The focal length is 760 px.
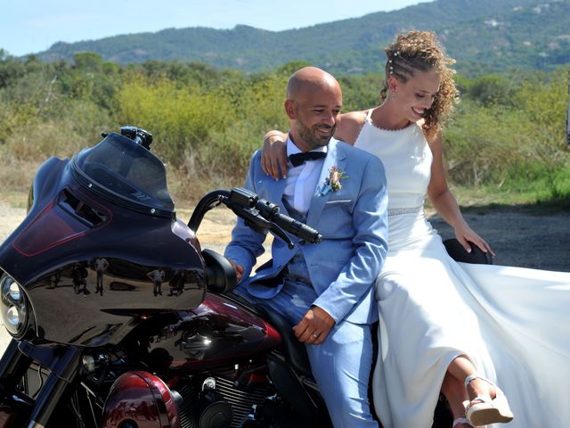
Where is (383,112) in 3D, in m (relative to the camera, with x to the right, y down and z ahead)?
(0.47, -0.48, 3.60)

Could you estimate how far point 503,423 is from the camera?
2.36m

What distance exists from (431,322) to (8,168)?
34.4ft

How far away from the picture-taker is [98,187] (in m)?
2.12

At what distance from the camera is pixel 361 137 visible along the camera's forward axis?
3576mm

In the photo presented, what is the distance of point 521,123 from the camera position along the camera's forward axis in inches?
555

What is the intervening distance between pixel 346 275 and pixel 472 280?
2.02ft

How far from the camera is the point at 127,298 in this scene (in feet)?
6.82

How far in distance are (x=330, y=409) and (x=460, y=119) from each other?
12.9 meters

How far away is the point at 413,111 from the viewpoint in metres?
3.39

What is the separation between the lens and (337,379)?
2.43 m

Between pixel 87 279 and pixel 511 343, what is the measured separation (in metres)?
1.53

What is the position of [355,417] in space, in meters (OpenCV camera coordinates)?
(0.22, 0.64, 2.38)

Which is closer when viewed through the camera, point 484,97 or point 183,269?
point 183,269

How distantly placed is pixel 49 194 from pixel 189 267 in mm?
465

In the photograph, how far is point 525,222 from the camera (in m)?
9.80

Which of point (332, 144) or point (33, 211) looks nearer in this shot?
point (33, 211)

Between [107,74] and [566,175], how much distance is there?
24.3 meters

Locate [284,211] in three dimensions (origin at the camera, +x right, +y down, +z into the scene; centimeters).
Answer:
(0, -1, 286)

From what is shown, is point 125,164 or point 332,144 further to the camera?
point 332,144

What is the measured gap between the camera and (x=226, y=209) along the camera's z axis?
34.4 ft

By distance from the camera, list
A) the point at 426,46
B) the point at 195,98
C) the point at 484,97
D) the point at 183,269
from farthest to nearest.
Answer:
the point at 484,97 → the point at 195,98 → the point at 426,46 → the point at 183,269

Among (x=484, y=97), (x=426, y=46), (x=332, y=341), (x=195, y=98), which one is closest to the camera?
(x=332, y=341)
